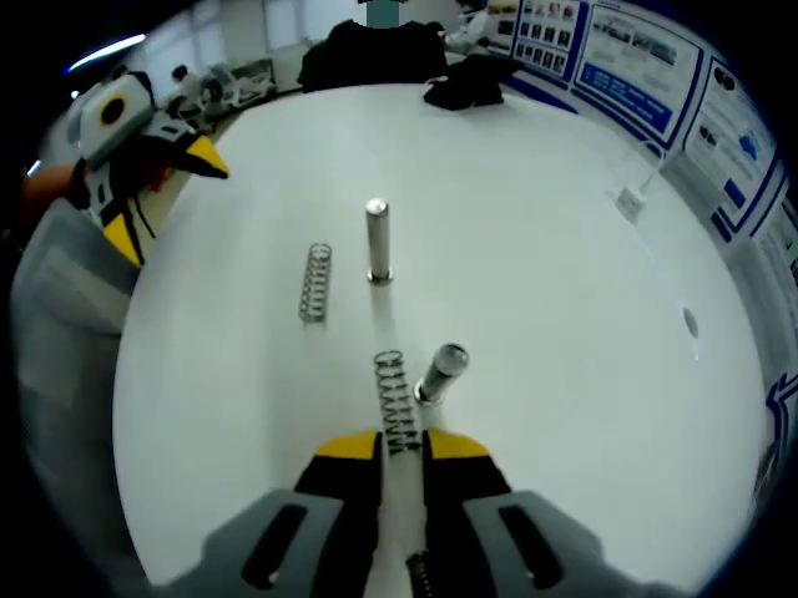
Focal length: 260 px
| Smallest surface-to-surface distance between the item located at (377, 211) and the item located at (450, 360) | 64 mm |
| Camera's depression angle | 59° |
